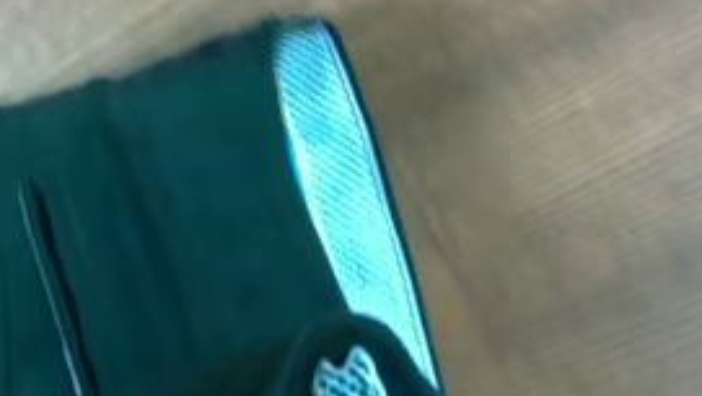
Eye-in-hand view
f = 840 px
The point at (x=462, y=148) appears at a camera distance of 0.212 m.
The point at (x=330, y=265) is at a depth of 0.198 m.
Looking through the camera, the point at (x=664, y=203) is about 0.201 m away.
